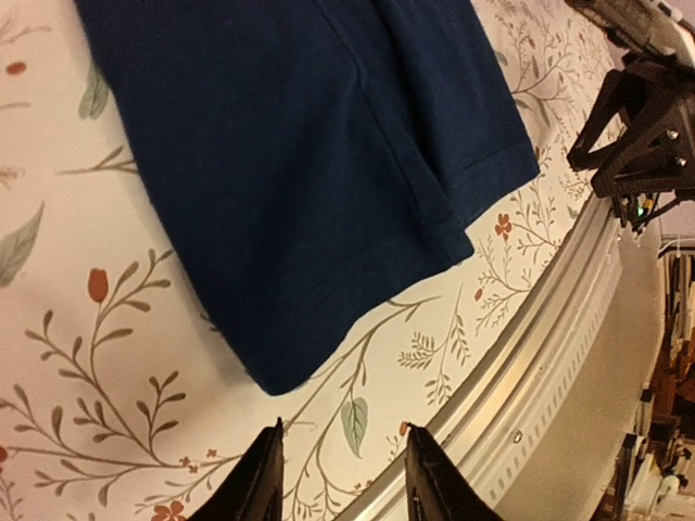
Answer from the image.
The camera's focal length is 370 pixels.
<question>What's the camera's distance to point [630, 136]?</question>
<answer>0.165 metres</answer>
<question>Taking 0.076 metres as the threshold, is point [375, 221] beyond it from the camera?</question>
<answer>yes</answer>
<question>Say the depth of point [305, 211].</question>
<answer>0.135 metres</answer>
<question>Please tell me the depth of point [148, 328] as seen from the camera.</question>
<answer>0.114 metres</answer>
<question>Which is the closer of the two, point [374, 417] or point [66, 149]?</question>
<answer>point [66, 149]</answer>
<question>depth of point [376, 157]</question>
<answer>0.150 metres</answer>
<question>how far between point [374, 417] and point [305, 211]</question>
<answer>0.103 metres</answer>
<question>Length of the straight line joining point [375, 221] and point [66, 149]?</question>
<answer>0.120 metres</answer>
